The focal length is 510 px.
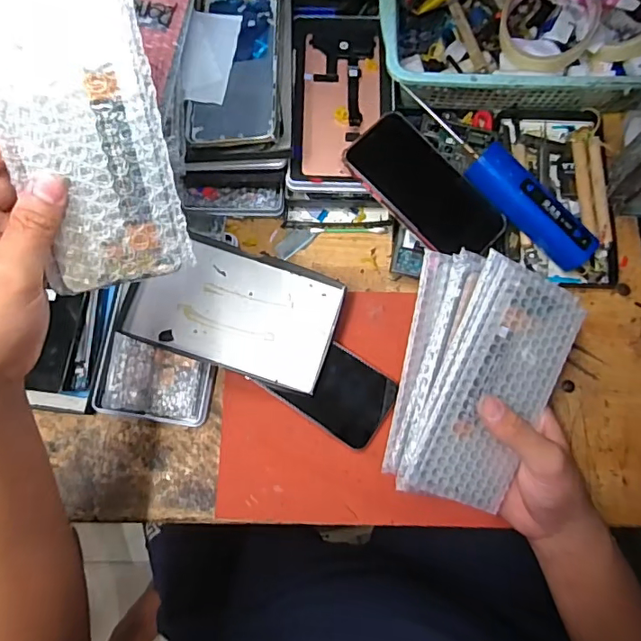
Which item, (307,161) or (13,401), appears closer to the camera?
(13,401)

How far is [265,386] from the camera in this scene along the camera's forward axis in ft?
1.47

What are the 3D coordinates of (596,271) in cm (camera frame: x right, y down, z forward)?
(25.7, -4.6, 47.4)

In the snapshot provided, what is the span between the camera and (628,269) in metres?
0.48

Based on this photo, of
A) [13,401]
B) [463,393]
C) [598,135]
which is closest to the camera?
[13,401]

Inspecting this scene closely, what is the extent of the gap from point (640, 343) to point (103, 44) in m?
0.48

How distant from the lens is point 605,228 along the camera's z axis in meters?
0.47

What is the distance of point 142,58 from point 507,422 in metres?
0.32

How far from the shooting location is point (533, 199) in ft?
1.46

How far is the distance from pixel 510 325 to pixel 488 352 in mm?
26

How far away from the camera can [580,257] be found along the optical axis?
1.488 ft

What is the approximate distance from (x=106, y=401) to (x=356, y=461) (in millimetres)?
226

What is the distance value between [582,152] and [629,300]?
148 millimetres

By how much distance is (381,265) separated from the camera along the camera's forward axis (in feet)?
1.60

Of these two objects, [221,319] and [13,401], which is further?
[221,319]

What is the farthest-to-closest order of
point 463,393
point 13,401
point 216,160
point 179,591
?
point 179,591
point 216,160
point 463,393
point 13,401

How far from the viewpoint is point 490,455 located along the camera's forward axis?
37.3cm

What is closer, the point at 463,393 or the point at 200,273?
the point at 463,393

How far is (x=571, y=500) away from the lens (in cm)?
35.8

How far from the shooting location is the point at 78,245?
306mm

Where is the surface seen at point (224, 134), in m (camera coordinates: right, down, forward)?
(-0.079, -0.154, 0.422)

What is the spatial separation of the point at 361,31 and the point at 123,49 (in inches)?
11.48

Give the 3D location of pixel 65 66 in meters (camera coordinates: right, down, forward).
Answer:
(-0.137, -0.136, 0.274)
